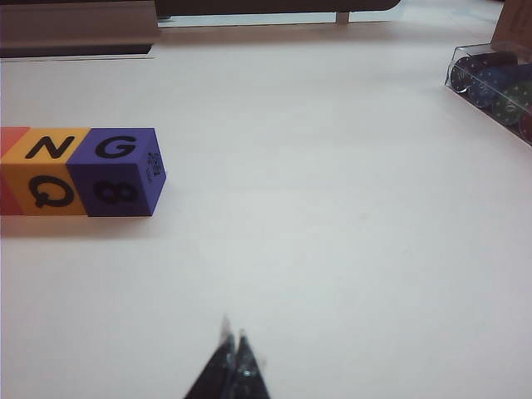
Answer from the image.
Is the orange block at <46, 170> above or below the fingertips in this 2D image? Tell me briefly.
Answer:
In the 2D image, the orange block at <46, 170> is above the fingertips.
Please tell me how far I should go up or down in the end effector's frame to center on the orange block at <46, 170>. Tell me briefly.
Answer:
Go 0.044 m down.
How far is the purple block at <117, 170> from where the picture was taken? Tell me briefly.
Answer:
Somewhere near 0.271 m.
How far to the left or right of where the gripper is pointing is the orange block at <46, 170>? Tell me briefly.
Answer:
Close to 0.156 m to the left.
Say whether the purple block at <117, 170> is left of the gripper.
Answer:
Yes
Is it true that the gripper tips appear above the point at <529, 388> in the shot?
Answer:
Yes.
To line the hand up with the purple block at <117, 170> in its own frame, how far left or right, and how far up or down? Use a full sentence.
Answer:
Move the gripper 0.104 m to the left and 0.043 m down.
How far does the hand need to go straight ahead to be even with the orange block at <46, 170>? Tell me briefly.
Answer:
Something like 0.177 m.
